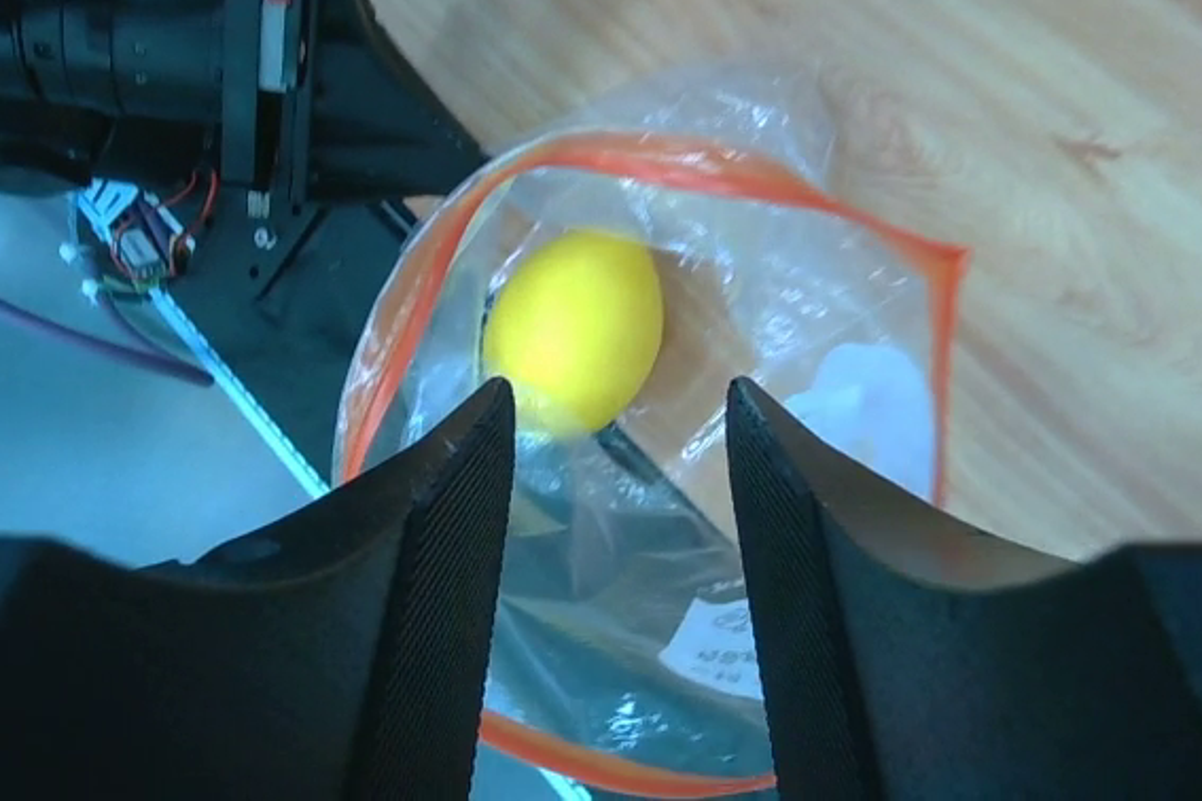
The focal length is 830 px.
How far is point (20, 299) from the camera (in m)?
0.49
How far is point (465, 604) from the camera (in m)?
0.10
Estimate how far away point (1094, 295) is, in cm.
29.2
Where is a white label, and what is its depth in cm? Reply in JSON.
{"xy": [732, 643], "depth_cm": 33.2}
